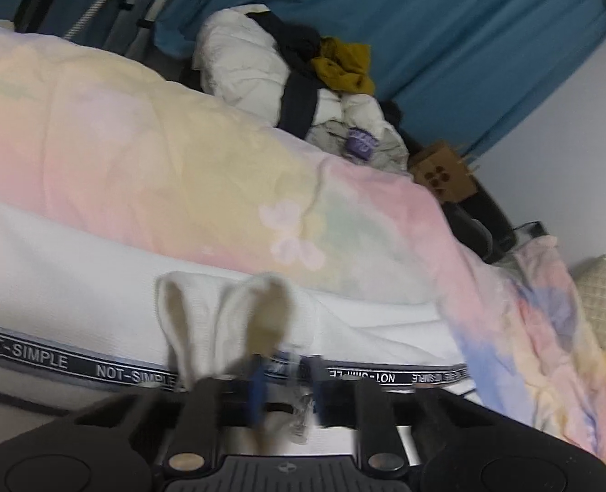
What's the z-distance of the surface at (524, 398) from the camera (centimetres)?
54.4 cm or so.
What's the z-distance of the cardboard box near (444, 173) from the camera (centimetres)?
163.1 cm or so.
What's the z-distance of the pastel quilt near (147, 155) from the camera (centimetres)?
23.5 cm or so.
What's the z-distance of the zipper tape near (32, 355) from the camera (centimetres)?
9.8 cm or so.
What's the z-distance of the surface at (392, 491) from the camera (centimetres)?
5.0 cm or so.
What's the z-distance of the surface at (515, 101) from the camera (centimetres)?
165.0 cm or so.
